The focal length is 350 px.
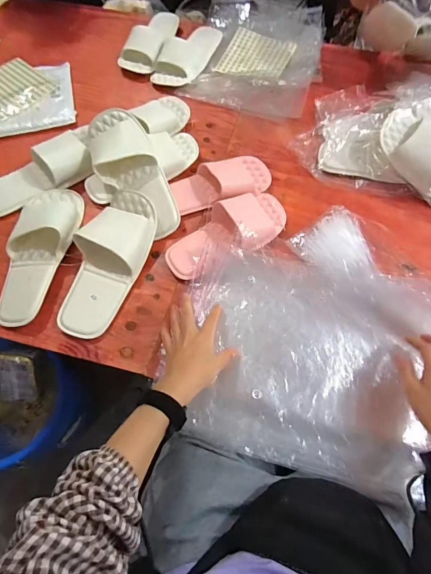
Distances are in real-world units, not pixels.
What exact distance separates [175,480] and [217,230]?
1.334 feet

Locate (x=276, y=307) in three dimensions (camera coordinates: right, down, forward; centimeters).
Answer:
(10.3, 3.5, 56.9)

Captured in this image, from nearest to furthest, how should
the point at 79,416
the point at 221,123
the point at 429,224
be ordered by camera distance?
the point at 429,224 → the point at 221,123 → the point at 79,416

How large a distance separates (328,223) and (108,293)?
410 millimetres

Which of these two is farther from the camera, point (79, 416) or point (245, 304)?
point (79, 416)

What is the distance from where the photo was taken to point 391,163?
648 millimetres

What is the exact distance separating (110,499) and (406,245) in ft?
1.959

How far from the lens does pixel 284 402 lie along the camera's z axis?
19.96 inches

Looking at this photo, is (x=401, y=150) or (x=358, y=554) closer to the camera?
(x=358, y=554)

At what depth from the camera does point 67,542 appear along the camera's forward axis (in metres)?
0.287

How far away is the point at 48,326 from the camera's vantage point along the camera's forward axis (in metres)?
0.583

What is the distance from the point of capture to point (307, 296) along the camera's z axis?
1.867 feet

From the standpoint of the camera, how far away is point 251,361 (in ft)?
1.747

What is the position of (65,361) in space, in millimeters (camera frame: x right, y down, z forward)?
(-360, 182, 861)

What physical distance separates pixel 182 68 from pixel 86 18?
1.219ft

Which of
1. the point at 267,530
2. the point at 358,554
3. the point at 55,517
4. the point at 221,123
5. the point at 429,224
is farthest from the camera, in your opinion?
the point at 221,123

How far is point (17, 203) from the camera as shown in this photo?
701 mm

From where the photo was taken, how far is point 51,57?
895mm

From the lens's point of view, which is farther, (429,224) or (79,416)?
(79,416)

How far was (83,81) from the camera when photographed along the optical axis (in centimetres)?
85.3

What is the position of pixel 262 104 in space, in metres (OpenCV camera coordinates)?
(0.108, -0.408, 0.779)

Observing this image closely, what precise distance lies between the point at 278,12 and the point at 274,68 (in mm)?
227

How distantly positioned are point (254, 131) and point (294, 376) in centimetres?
53.5
